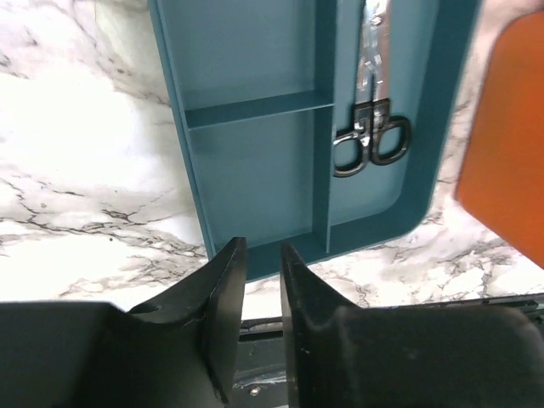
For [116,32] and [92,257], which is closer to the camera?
[116,32]

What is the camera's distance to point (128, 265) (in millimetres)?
212

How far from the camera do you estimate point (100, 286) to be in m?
0.21

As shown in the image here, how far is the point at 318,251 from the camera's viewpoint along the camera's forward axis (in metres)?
0.23

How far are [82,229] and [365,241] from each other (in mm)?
181

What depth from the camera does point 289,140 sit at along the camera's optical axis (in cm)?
19.9

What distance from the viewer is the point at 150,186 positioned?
0.615 ft

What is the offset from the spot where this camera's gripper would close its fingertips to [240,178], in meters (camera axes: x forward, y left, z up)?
(0.053, 0.014, 0.037)

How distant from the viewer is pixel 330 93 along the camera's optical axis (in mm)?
170

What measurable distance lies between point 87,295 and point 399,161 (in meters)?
0.23

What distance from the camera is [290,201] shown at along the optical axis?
22.5cm

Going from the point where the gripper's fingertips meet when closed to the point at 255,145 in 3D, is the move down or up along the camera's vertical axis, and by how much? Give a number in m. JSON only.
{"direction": "up", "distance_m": 0.055}

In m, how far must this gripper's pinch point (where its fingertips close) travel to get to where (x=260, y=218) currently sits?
0.08

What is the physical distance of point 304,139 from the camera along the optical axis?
7.95 inches

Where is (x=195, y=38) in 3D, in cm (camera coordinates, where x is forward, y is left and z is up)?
(15.3, 3.7, 7.9)

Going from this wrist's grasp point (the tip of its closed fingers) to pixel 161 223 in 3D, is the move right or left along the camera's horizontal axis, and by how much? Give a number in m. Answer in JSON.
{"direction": "left", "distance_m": 0.063}

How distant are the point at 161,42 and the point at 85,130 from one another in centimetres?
6.3

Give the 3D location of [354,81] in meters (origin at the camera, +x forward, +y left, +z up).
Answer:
(0.192, -0.046, 0.074)

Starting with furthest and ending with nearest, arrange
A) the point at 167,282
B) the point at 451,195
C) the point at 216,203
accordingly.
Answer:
the point at 451,195 > the point at 167,282 > the point at 216,203

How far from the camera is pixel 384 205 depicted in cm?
25.7

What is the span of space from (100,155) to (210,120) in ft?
0.20

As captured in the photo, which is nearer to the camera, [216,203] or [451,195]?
[216,203]

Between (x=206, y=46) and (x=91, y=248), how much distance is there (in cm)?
13.3

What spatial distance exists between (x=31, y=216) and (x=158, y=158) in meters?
0.07

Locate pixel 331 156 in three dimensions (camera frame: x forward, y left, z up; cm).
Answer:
(18.7, -3.2, 2.9)

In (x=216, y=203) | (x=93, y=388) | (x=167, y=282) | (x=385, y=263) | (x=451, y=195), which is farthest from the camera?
(x=385, y=263)
